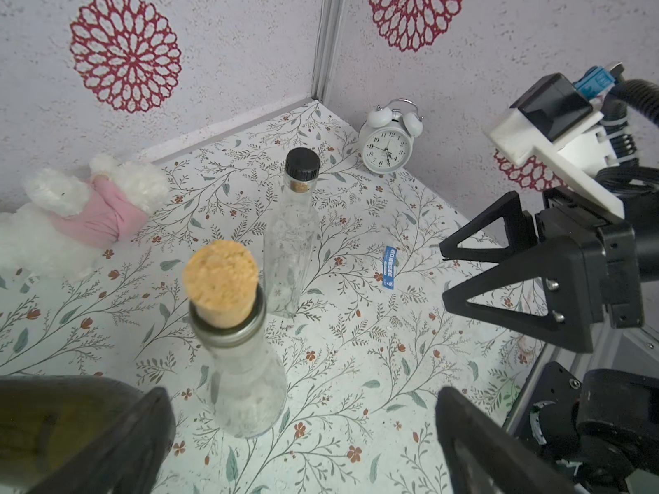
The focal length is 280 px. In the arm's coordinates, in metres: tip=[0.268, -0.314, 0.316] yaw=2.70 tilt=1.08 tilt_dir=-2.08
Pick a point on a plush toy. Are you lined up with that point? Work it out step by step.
Plush toy: at (59, 223)
Spot straight below the gripper: (277, 434)
Offset right in the picture ≈ -0.286 m
Offset up in the picture ≈ 0.203 m
Picture right, in the arm's axes = (cos(yaw), sin(yaw)) = (cos(2.70), sin(2.70)) = (-0.904, 0.427)
Picture up, in the arm's axes = (-sin(yaw), cos(yaw)) = (-0.427, -0.904)
Move = offset right × picture right + offset up × picture up = -0.286 × (-0.904, 0.427) + 0.203 × (-0.427, -0.904) = (0.172, -0.306) m
Target = tip + move = (0.268, -0.314) + (0.172, -0.306) = (0.440, -0.620) m
Length of the move = √(0.172² + (-0.306)²) = 0.351 m
Lined up (within 0.02 m)? 0.351 ≥ 0.02, so no
